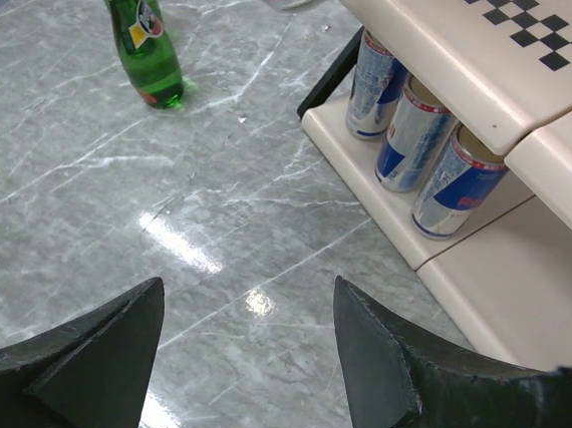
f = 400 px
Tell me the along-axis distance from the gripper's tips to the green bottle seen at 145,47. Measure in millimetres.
381
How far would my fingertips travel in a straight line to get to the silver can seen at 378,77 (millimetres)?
309
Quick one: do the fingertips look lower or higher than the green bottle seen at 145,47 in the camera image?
Lower.
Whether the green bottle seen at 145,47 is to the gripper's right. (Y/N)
N.
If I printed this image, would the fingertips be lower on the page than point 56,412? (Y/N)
N.
